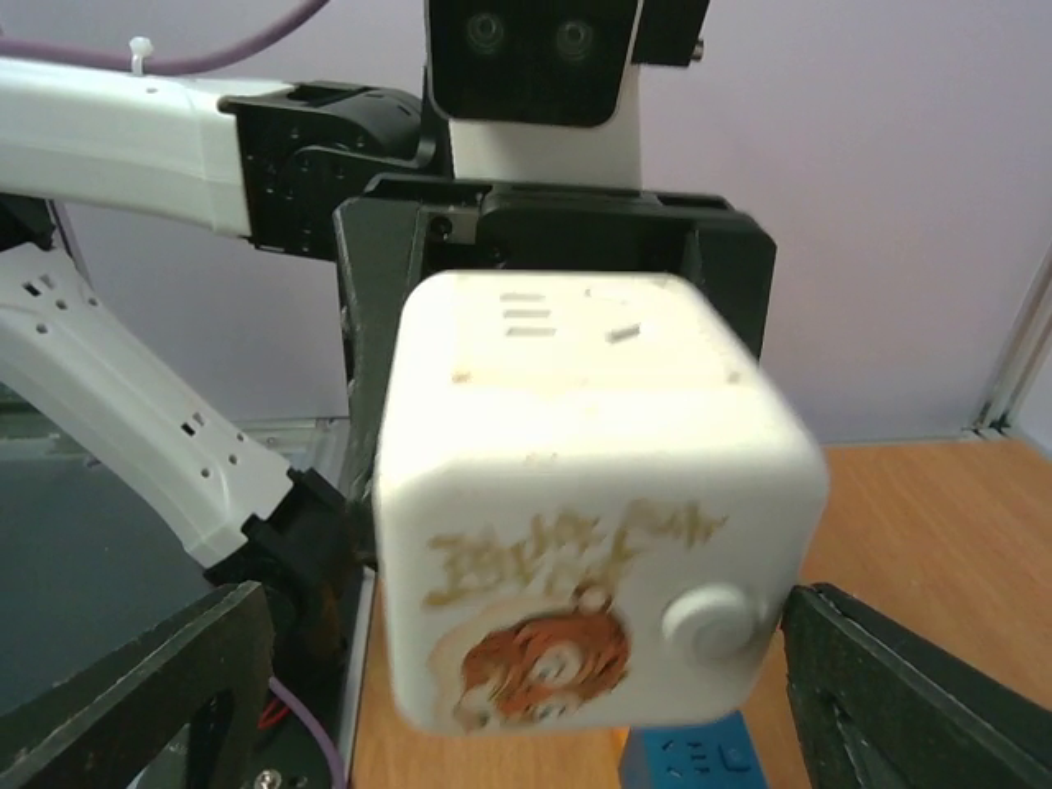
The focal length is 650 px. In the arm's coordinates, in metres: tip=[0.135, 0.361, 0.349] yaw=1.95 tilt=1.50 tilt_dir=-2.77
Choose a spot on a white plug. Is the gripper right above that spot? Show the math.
White plug: at (600, 489)
Going straight down, the gripper lands at: (525, 618)
Gap right in the picture ≈ 0.007 m
Gap up in the picture ≈ -0.006 m (measured in the arm's xy plane; from this camera angle, the point appears above the landing spot)
Picture right, in the arm's axes = (cos(yaw), sin(yaw)) = (cos(1.95), sin(1.95)) = (-0.370, 0.929)
Picture up, in the arm's axes = (-sin(yaw), cos(yaw)) = (-0.929, -0.370)
Move = gap right · picture right + gap up · picture up = 0.007 · (-0.370, 0.929) + (-0.006) · (-0.929, -0.370) = (0.003, 0.009) m
Goal = tip + move = (0.135, 0.361) + (0.003, 0.009) = (0.138, 0.370) m
Distance to move = √(0.003² + 0.009²) = 0.009 m
Lined up (within 0.02 m)? 0.009 < 0.02, so yes
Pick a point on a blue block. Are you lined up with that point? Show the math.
Blue block: at (692, 756)
Going straight down, the gripper lands at: (525, 618)
Gap right in the picture ≈ 0.098 m
Gap up in the picture ≈ 0.124 m (measured in the arm's xy plane; from this camera angle, the point appears below the landing spot)
Picture right, in the arm's axes = (cos(yaw), sin(yaw)) = (cos(1.95), sin(1.95)) = (-0.370, 0.929)
Picture up, in the arm's axes = (-sin(yaw), cos(yaw)) = (-0.929, -0.370)
Move = gap right · picture right + gap up · picture up = 0.098 · (-0.370, 0.929) + 0.124 · (-0.929, -0.370) = (-0.151, 0.045) m
Goal = tip + move = (0.135, 0.361) + (-0.151, 0.045) = (-0.016, 0.406) m
Distance to move = √((-0.151)² + 0.045²) = 0.158 m
Lined up (within 0.02 m)? 0.158 ≥ 0.02, so no
